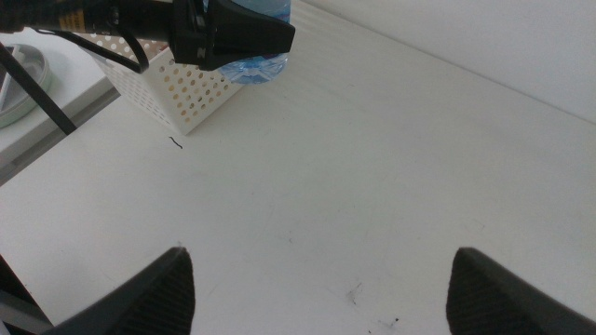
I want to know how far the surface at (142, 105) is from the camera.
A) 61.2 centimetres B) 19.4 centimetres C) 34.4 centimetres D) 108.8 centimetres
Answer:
A)
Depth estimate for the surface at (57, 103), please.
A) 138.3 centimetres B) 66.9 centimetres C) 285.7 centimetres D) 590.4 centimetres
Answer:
B)
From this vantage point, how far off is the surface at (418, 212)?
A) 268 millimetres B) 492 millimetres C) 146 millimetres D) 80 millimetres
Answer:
B)
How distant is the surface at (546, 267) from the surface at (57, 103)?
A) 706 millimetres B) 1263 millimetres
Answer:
A)
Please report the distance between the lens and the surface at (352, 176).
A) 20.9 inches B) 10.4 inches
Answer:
A)
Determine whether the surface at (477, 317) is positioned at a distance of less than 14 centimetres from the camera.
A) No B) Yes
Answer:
B)
